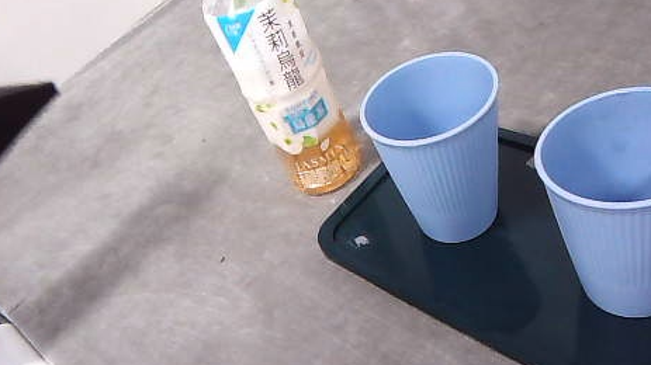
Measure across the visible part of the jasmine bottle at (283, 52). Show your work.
Real size ≈ 5.7 cm
Edges: (236, 76), (310, 39)
Size in the image = √((310 - 236)² + (76 - 39)²) = 83 px
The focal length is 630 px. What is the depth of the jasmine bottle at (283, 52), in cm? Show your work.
Distance from the camera = focal length · real size / size in the image = 630 · 5.7 / 83 = 43.3 cm
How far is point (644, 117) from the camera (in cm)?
32.9
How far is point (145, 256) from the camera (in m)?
0.56
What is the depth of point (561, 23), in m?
0.55
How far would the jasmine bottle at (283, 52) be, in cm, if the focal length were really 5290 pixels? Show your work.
Distance from the camera = focal length · real size / size in the image = 5290 · 5.7 / 83 = 363.3 cm
